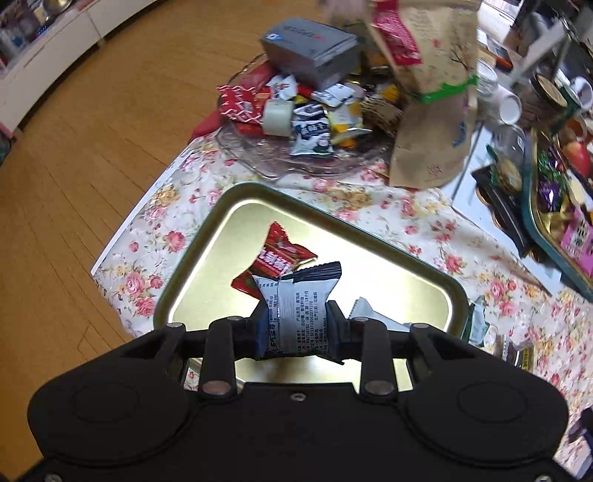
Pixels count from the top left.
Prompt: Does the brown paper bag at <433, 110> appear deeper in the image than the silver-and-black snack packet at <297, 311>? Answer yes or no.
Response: yes

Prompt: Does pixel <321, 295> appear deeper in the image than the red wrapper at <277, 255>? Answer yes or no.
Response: no

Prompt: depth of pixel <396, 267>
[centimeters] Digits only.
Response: 29.3

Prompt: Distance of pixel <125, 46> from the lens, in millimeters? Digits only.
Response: 926

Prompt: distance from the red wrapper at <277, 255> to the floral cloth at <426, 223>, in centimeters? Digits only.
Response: 17.5

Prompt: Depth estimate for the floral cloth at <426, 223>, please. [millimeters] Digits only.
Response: 297

